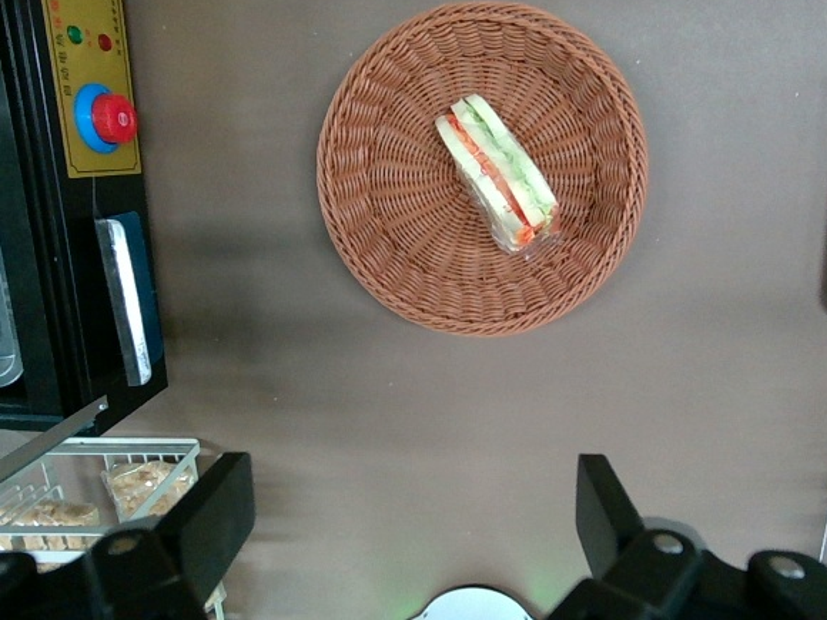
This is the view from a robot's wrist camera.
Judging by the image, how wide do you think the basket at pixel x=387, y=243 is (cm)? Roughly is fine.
29 cm

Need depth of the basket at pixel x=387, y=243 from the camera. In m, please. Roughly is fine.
0.55 m

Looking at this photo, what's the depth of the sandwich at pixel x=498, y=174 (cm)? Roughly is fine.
45 cm

